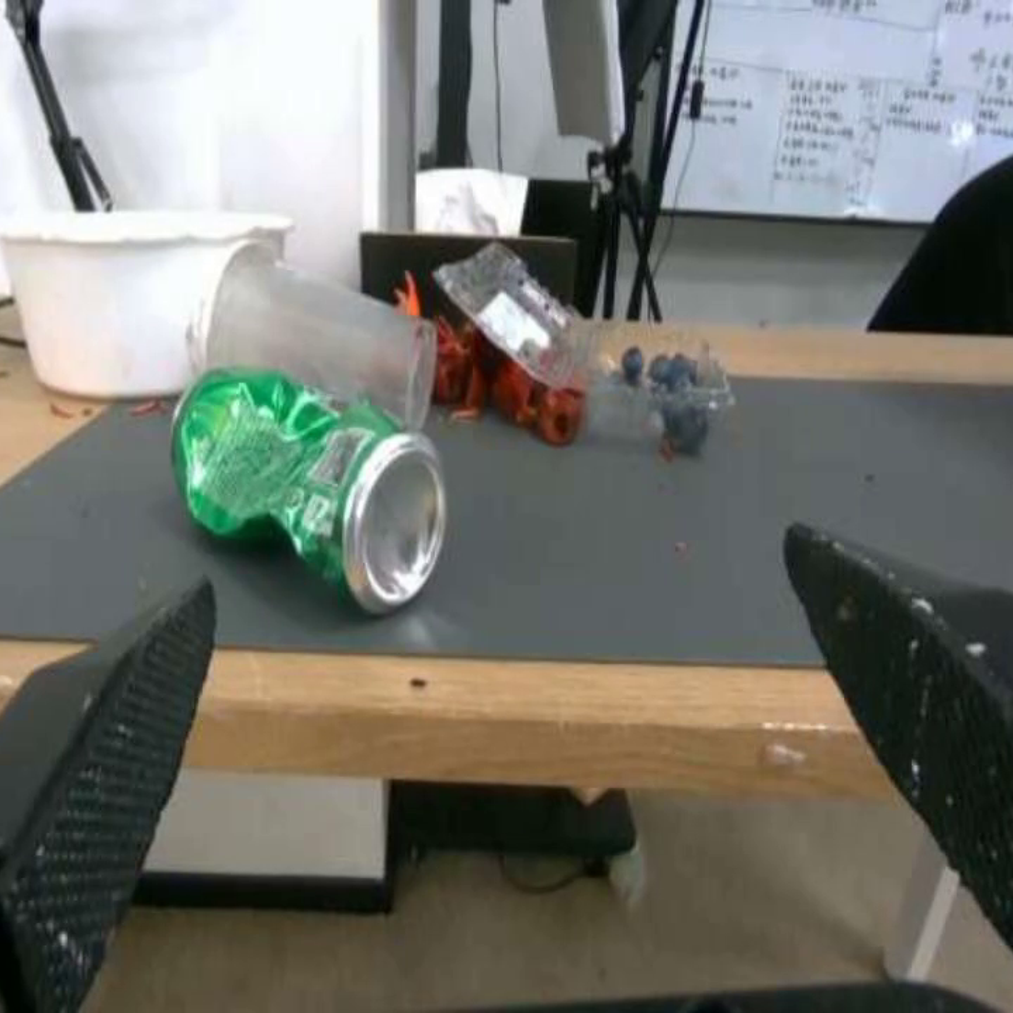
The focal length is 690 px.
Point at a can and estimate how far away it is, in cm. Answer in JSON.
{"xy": [277, 459], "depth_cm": 30.6}
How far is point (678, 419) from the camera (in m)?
0.434
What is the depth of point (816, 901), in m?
1.189
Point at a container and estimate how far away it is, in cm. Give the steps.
Location: (342, 342)
Edge pixels: (206, 302), (434, 365)
Apparent size = sqrt((434 - 206)**2 + (365 - 302)**2) = 237 px
Actual size ~ 14.6 cm
Depth = focal length * actual size / apparent size = 690 * 14.6 / 237 = 42.5 cm
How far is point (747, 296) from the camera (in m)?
2.735
